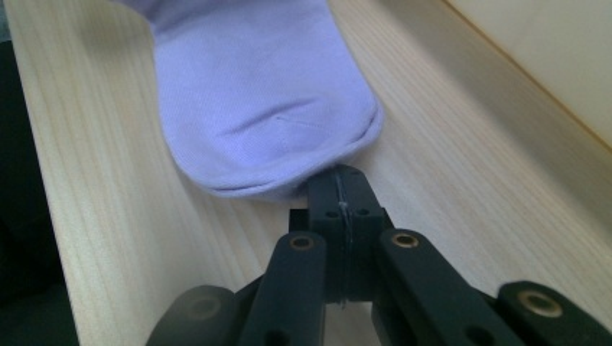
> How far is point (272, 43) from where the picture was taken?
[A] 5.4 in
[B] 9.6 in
A
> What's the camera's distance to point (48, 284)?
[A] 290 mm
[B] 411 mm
A
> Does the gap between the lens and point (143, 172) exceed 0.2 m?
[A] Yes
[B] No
B
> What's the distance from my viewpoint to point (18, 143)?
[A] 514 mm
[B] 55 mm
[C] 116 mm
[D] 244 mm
D
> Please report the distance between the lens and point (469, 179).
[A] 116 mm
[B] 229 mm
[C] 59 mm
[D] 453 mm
A
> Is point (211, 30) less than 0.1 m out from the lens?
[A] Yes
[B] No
B
